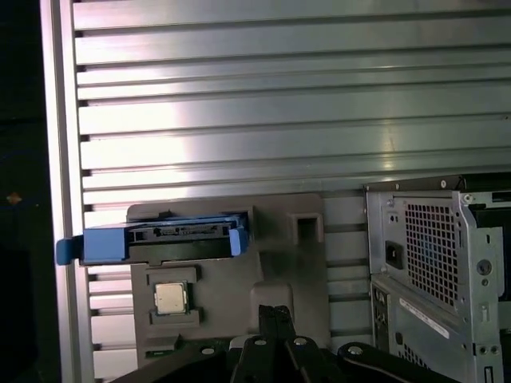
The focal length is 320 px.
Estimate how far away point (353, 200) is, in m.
0.36
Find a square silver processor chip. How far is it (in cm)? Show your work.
Position in the image: (169, 294)
Endpoints: (169, 283), (171, 314)
Size in pixels = sqrt((171 - 169)^2 + (314 - 283)^2) = 31 px
True size ≈ 3.3 cm
Distance = focal length * true size / size in pixels = 320 * 3.3 / 31 = 34.1 cm
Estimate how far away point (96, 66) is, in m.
0.36
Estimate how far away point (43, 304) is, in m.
1.14
